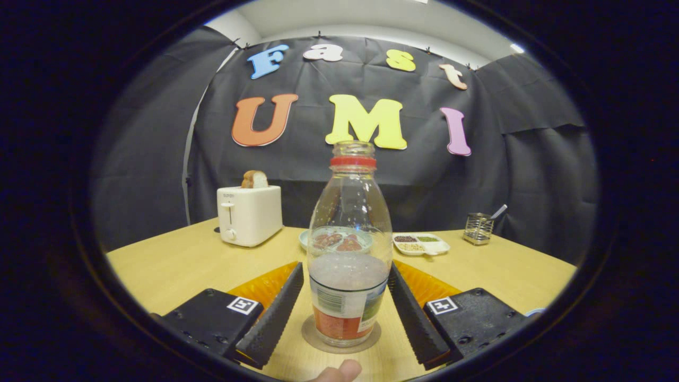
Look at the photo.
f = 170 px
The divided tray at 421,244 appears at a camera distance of 442mm.
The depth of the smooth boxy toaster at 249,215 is 371mm.
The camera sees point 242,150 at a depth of 642mm.
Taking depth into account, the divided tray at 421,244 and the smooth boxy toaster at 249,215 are 463mm apart.
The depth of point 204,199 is 643mm.
